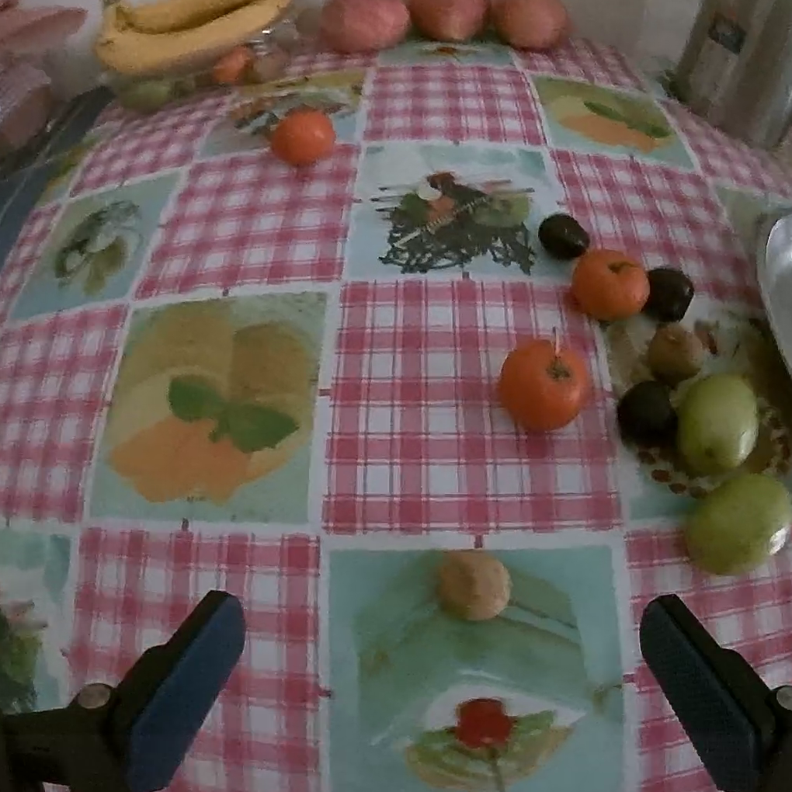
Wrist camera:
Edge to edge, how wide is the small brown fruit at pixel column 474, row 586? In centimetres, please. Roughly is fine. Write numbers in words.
three centimetres
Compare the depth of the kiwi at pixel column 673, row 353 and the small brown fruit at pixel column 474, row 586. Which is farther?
the kiwi
